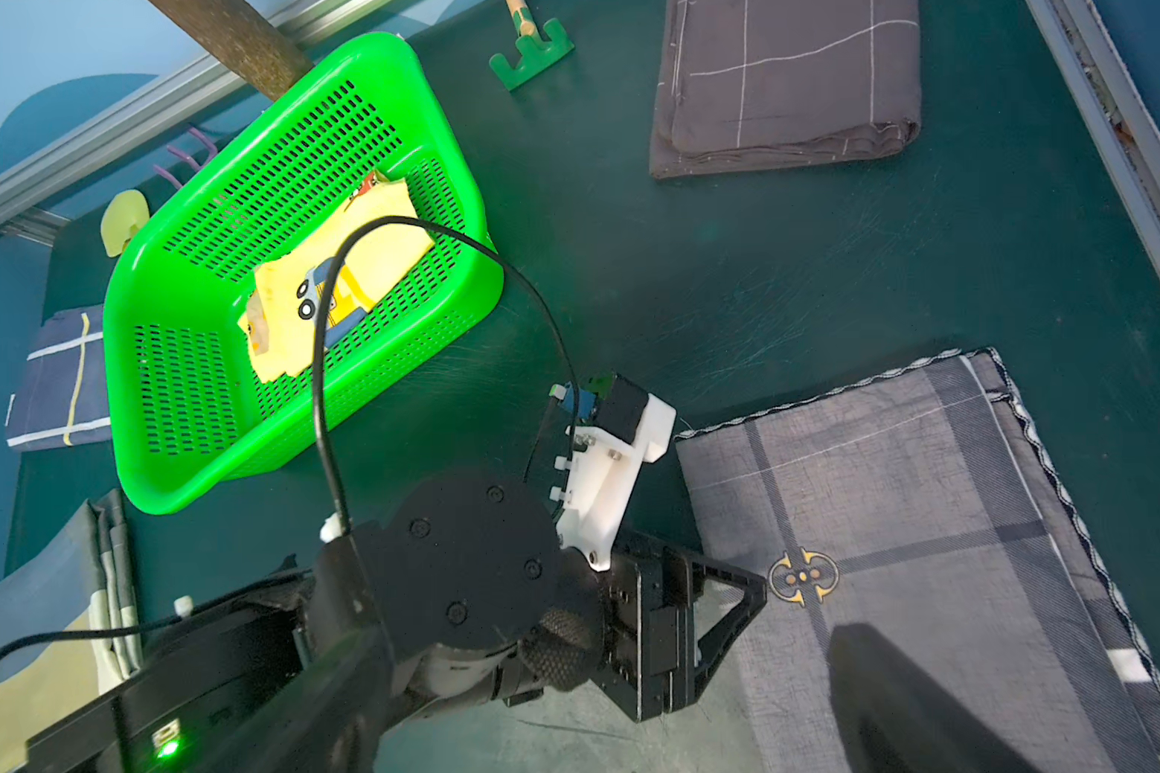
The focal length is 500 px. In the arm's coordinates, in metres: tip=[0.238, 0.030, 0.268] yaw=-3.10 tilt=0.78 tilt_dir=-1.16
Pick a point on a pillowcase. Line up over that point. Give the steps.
Pillowcase: at (928, 539)
Going straight down, the gripper lands at: (716, 582)
Error right in the picture ≈ 0.116 m
Error up in the picture ≈ 0.020 m
Picture right, in the arm's axes = (cos(yaw), sin(yaw)) = (cos(-3.10), sin(-3.10)) = (-0.999, -0.042)
Picture up, in the arm's axes = (-sin(yaw), cos(yaw)) = (0.042, -0.999)
Move = error right × picture right + error up × picture up = 0.116 × (-0.999, -0.042) + 0.020 × (0.042, -0.999) = (-0.115, -0.025) m
Goal = tip + move = (0.238, 0.030) + (-0.115, -0.025) = (0.123, 0.005) m
Length of the move = √((-0.115)² + (-0.025)²) = 0.118 m
Lined up before moving (within 0.02 m)? 0.118 ≥ 0.02, so no
